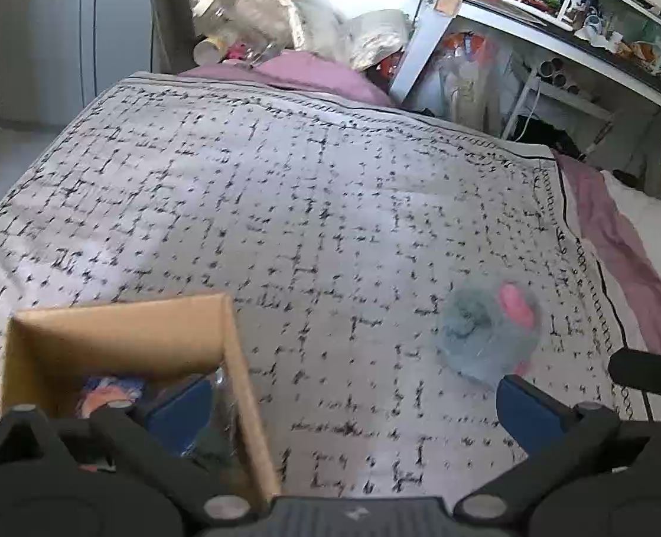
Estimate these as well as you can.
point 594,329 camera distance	45.0 centimeters
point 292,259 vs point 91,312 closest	Point 91,312
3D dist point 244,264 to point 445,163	34.5 centimeters
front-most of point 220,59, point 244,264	Point 244,264
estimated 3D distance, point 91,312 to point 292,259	22.0 centimeters
